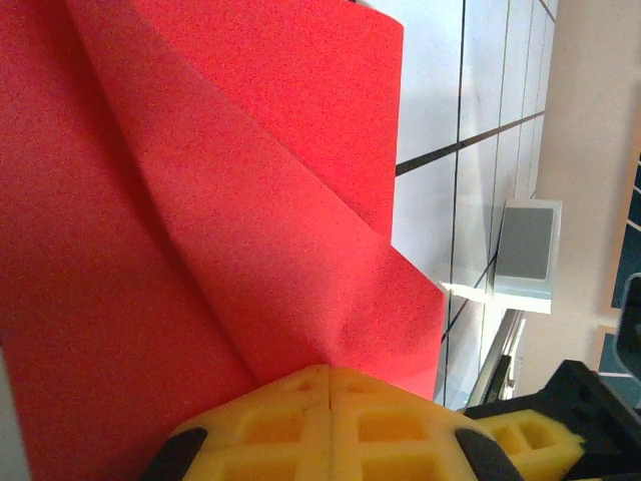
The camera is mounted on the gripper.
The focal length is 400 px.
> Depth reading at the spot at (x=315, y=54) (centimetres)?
8.5
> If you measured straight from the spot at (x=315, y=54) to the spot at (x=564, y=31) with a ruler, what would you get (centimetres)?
57.2
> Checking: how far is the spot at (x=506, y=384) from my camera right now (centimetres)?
45.0
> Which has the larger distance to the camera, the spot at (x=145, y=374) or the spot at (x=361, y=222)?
spot at (x=361, y=222)
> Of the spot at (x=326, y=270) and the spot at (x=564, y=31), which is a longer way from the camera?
spot at (x=564, y=31)
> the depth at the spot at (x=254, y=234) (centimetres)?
7.5
